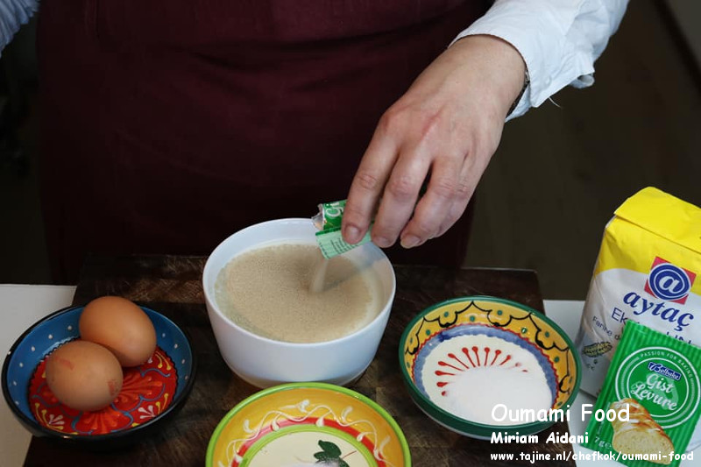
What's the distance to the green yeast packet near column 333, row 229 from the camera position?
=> Somewhere near 33.4 inches.
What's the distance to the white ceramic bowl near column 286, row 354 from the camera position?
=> Somewhere near 31.3 inches.
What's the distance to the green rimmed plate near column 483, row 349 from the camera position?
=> Somewhere near 34.5 inches.
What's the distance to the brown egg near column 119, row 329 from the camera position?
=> Somewhere near 32.2 inches.
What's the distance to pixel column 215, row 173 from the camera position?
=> Somewhere near 39.0 inches.
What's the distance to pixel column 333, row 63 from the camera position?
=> Somewhere near 37.2 inches.
